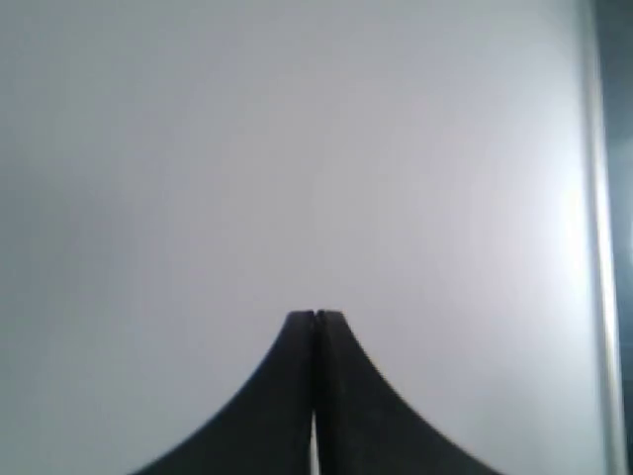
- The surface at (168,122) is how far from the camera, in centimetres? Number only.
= 61.8
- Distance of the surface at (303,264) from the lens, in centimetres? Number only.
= 68.8
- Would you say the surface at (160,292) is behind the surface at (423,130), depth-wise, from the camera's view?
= No
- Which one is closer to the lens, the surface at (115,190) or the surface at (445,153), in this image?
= surface at (115,190)
